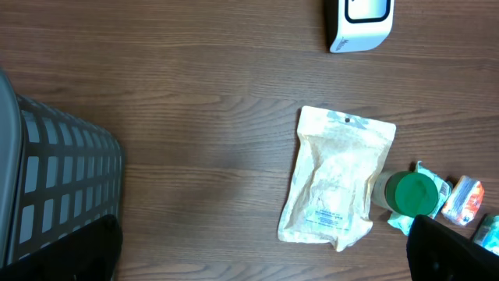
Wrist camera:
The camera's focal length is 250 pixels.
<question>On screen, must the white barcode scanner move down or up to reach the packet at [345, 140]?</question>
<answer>Down</answer>
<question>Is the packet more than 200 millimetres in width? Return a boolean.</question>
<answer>False</answer>
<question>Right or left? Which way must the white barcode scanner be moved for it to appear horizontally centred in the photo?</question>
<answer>Left</answer>
